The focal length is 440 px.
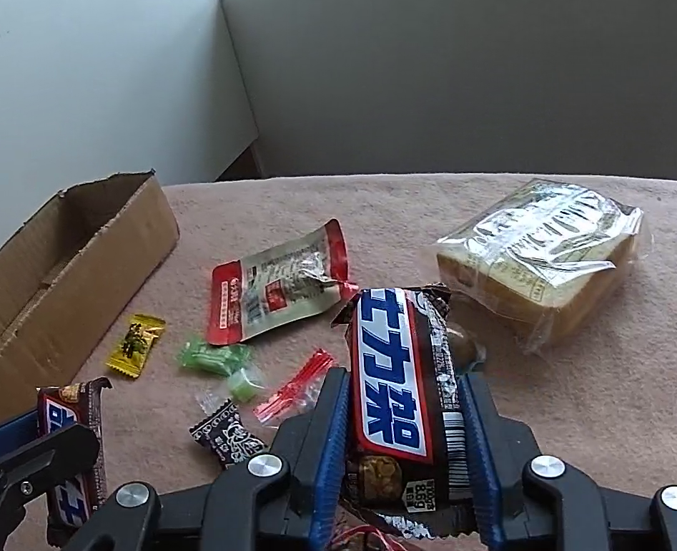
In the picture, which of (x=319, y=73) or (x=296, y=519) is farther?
(x=319, y=73)

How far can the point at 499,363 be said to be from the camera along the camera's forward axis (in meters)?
0.207

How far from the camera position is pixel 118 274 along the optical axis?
0.304 meters

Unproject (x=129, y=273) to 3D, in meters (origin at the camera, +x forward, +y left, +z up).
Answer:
(0.315, 0.163, 0.001)

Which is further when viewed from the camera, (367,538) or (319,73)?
(319,73)

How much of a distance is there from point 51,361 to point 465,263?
0.269 metres

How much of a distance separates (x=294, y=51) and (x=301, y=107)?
0.115 m

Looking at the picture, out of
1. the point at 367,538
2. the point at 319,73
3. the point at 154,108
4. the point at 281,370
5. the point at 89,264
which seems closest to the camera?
the point at 367,538

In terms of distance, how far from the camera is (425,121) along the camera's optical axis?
0.751m

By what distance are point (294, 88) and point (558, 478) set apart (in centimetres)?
82.7

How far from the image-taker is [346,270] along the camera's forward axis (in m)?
0.277

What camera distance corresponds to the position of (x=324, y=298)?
263 millimetres

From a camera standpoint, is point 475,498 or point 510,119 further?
point 510,119

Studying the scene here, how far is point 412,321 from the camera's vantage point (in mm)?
120

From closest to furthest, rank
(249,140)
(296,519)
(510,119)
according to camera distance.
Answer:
(296,519), (510,119), (249,140)

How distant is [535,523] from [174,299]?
0.954ft

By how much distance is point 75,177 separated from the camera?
488mm

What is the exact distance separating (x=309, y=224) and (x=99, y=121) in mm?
393

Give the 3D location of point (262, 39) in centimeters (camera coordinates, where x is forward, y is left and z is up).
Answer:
(73.6, 15.6, 43.7)

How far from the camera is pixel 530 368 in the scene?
0.657ft

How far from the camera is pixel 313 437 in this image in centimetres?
8.7

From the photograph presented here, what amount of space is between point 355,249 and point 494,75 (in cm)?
53.0

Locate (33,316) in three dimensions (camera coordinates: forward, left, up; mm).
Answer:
(230, 195, -26)
